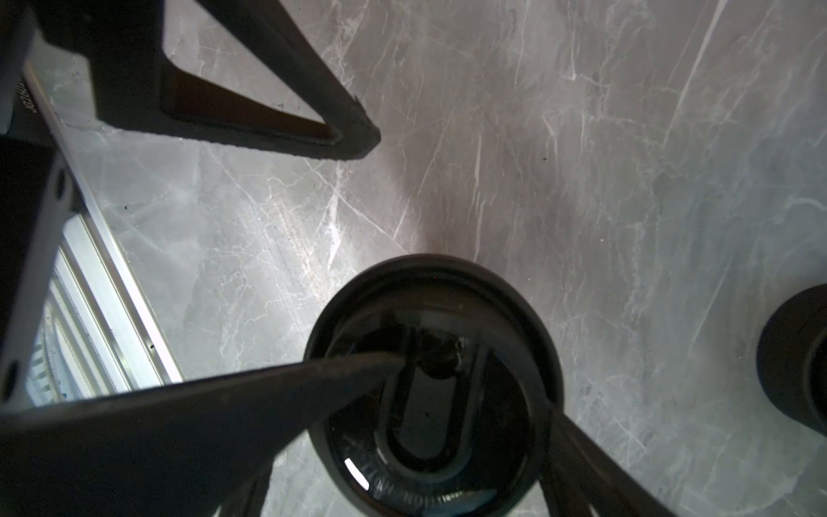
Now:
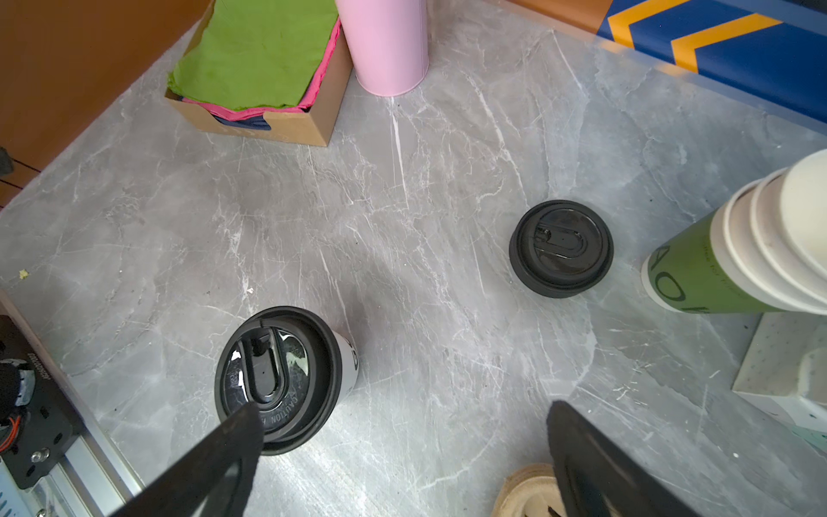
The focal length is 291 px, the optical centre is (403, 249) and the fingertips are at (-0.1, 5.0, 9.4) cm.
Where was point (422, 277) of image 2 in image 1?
[616, 274]
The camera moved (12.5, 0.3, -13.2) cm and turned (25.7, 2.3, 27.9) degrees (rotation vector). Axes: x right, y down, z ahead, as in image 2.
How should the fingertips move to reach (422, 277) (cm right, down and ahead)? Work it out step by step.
Match in image 1: (616, 274)
Lens distortion: small
With the camera's turn undone = (616, 274) rotated by (-25.7, -2.3, -27.9) degrees = (629, 300)
Shift in x = 629 − 422 = 207 px
Pixels from centre = 629 − 403 = 226 px
Depth = (focal length × move right − pixels from centre × move ahead) ÷ shift = (291 × 12.5 − 226 × (-13.2)) ÷ 207 = (3637.5 − (-2983.2)) ÷ 207 = 6620.7 ÷ 207 = 32.0 cm
Right of the camera ≈ 2.1 cm
Down from the camera ≈ 2.8 cm
From the fingertips = (right, down, depth) − fingertips = (2.1, 2.8, 32.0) − (-0.1, 5.0, 9.4) = (2.2, -2.2, 22.6) cm
Between the fingers? no
